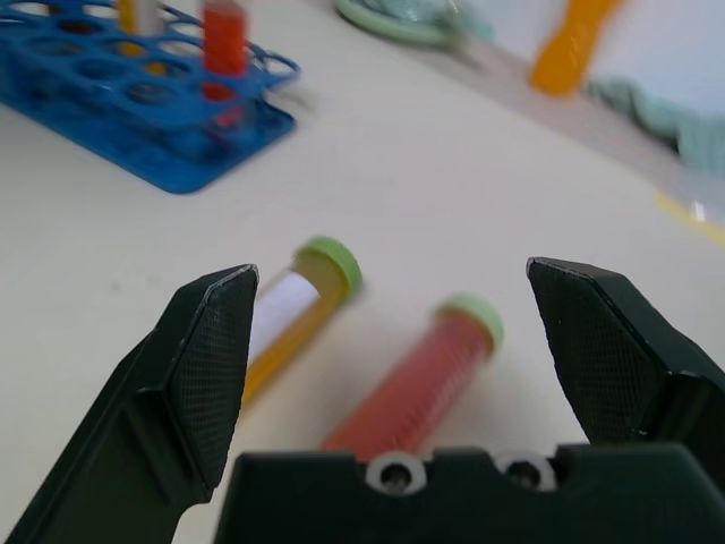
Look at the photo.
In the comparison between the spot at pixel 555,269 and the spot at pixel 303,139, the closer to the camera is the spot at pixel 555,269.
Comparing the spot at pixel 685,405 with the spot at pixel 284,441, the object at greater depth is the spot at pixel 284,441.
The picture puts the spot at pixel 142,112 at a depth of 0.228 metres.
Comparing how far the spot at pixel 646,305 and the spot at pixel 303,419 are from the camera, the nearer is the spot at pixel 646,305.
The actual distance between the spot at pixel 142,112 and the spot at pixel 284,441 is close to 0.177 metres.
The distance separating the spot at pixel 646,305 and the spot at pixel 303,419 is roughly 0.135 metres.
